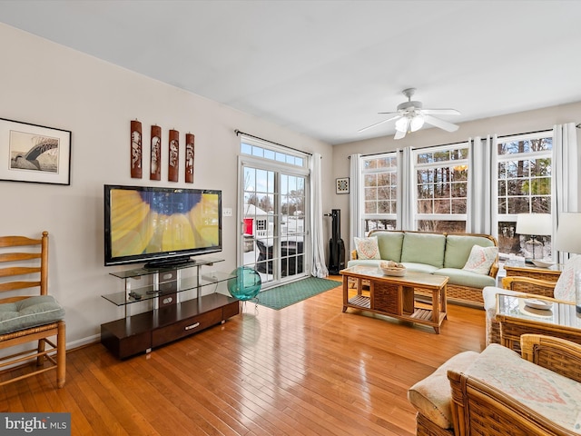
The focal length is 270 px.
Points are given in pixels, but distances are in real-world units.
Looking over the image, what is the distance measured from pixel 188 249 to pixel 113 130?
1.43m

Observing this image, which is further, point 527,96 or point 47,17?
point 527,96

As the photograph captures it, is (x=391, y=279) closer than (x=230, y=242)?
Yes

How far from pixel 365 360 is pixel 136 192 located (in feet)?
8.59

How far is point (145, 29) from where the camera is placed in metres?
2.21

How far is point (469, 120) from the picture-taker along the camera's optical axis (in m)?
4.33

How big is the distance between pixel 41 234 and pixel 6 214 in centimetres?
26

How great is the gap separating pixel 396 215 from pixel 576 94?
2.78 m

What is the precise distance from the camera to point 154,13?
2.02m

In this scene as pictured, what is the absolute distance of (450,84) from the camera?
3.11 meters

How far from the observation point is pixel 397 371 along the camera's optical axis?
2.12 meters

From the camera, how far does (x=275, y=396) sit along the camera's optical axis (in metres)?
1.83

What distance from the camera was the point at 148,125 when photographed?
2.97m

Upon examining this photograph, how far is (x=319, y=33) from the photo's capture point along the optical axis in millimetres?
2236

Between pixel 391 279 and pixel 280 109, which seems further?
pixel 280 109

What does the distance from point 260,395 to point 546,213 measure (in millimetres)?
4583

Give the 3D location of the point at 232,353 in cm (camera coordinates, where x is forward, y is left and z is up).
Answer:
(239, 51, -120)

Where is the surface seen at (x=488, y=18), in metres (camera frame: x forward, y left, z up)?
(2.05, -1.50, 1.51)

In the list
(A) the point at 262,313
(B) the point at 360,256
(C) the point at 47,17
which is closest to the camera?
(C) the point at 47,17

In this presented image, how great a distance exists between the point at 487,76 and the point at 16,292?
491 centimetres

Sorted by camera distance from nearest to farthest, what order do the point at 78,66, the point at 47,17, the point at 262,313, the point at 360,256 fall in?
the point at 47,17 → the point at 78,66 → the point at 262,313 → the point at 360,256

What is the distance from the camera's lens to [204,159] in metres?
3.54

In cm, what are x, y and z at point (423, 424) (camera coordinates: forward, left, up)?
(125, -61, -95)
